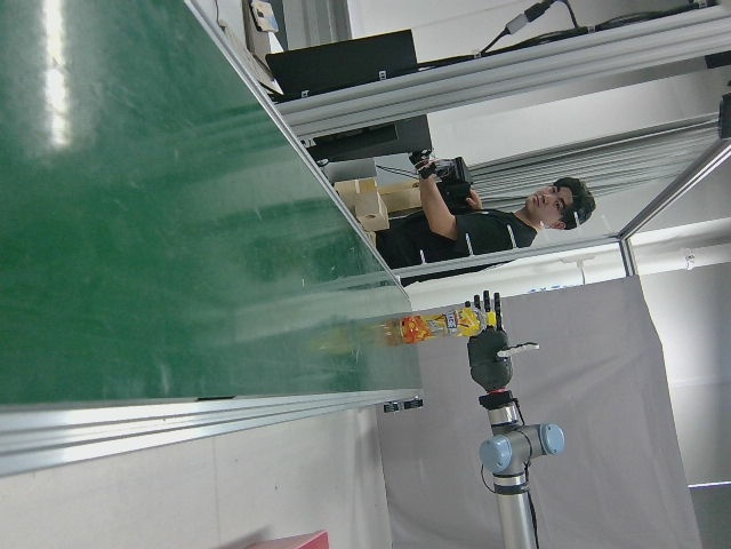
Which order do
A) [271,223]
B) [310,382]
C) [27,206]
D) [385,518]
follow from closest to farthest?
[27,206] < [271,223] < [310,382] < [385,518]

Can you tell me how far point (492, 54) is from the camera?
2.325ft

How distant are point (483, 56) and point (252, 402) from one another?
0.576 m

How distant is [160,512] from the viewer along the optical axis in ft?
1.849

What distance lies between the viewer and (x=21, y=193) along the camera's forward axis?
0.169 metres

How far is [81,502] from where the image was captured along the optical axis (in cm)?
45.7

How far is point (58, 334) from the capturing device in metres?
0.178

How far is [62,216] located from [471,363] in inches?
53.85

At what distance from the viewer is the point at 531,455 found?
1274mm

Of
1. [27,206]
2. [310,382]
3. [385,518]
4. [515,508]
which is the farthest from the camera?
[385,518]

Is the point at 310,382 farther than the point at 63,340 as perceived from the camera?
Yes

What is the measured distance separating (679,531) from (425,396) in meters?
0.837

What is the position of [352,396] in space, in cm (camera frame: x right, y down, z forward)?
(-1.9, 15.0, 64.7)

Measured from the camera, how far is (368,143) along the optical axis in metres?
1.321

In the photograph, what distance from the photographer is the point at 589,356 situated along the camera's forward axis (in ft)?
5.617

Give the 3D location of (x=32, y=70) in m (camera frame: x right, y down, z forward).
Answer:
(-0.117, -0.071, 0.183)

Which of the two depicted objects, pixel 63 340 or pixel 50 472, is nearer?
pixel 63 340

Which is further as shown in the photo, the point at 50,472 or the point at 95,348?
the point at 50,472

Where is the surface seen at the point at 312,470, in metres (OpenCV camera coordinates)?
(-0.111, 0.392, 1.054)

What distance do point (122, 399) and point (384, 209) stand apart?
199.5 cm

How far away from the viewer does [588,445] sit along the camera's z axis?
5.447 ft

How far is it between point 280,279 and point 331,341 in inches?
6.45

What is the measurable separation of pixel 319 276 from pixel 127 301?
1.109 ft
